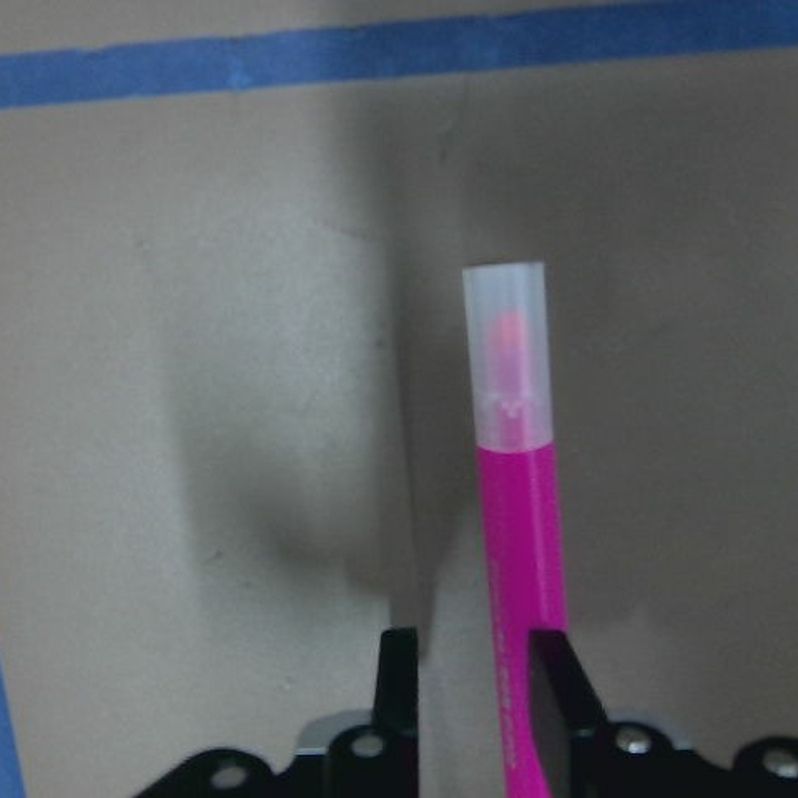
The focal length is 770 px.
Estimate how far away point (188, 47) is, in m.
0.15
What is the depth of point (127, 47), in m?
0.15
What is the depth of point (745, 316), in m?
0.16
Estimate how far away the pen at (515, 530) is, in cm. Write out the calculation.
True size ≈ 1.5 cm
Endpoints: (484, 533), (559, 528)
Size in the image = sqrt((559 - 484)^2 + (533 - 528)^2) = 75 px
Depth = focal length * true size / size in the image = 770 * 1.5 / 75 = 15.4 cm
